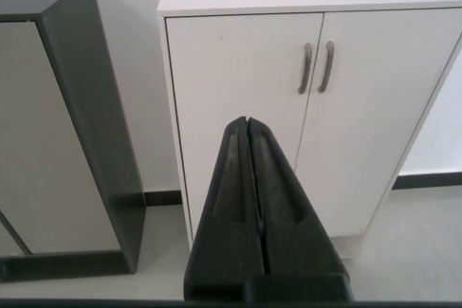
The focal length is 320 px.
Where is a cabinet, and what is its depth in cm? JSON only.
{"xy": [318, 109], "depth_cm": 61.7}
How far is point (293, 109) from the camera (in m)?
0.61
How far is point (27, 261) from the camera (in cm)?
94.2
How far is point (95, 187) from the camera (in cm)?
70.3
